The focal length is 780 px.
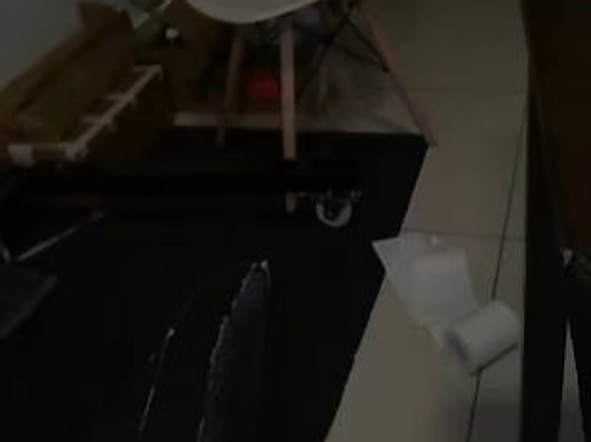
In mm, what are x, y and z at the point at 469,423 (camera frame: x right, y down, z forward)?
(230, 267, 1020)

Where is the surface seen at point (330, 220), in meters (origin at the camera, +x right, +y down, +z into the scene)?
(0.064, -0.002, 1.393)

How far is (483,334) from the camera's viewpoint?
1.078 meters

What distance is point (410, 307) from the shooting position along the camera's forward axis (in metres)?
1.210

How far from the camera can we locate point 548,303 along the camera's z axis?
71.3 centimetres

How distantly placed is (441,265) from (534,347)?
51.6cm

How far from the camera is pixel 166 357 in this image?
8.6 cm

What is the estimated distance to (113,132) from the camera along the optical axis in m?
1.577

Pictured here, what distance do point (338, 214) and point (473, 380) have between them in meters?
0.427

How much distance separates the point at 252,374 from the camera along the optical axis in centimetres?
10.3

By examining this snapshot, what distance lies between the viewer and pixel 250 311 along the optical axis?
0.103 m

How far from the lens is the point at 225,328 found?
0.294ft

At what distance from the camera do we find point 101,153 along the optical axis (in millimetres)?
1550

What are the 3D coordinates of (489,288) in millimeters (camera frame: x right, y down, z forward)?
(307, 107, 1221)
